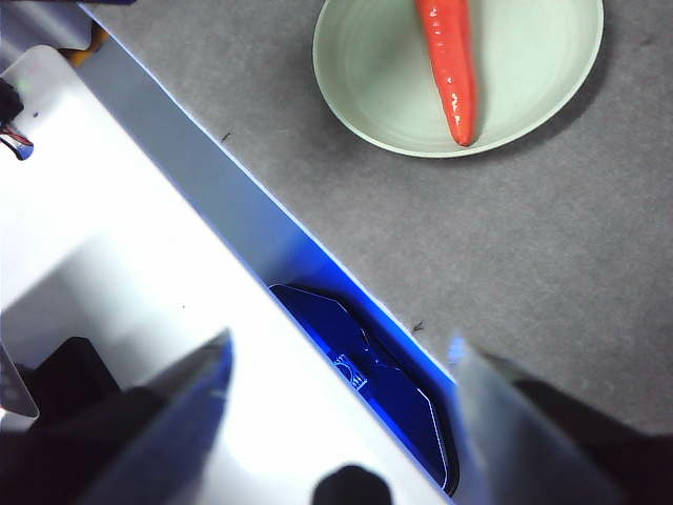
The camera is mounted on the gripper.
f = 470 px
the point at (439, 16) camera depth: 33 cm
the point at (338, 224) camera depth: 34 cm
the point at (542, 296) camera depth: 30 cm
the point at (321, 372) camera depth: 32 cm
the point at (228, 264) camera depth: 36 cm
